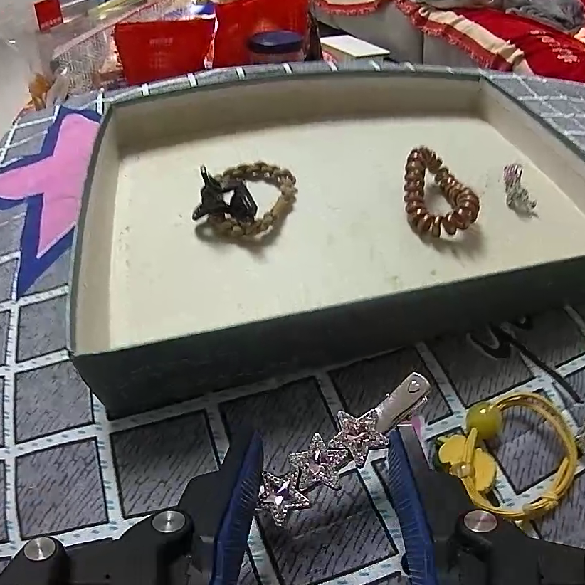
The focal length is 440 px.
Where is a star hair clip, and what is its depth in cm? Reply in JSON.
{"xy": [319, 466], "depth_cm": 12.5}
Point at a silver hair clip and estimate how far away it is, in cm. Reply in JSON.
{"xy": [520, 203], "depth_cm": 24.0}
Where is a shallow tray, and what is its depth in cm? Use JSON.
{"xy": [176, 312], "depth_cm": 17.9}
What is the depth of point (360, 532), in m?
0.130
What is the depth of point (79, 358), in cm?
12.2
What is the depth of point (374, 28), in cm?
154.9
